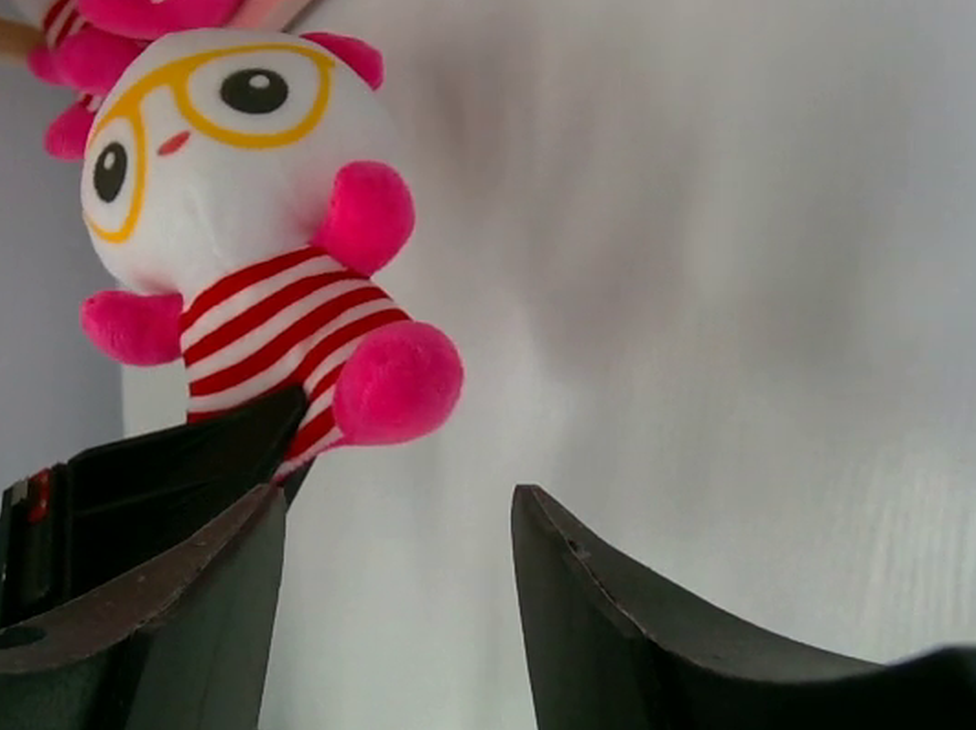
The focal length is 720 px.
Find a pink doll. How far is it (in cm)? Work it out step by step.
Pixel: (246, 205)
Opposite edges: (189, 32), (303, 463)
Apparent size = √((303 - 189)² + (463 - 32)²) = 446 px
True size ≈ 15.9 cm
Depth = focal length × true size / apparent size = 720 × 15.9 / 446 = 25.7 cm
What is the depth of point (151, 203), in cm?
23.8
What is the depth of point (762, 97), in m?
0.25
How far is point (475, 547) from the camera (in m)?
0.37
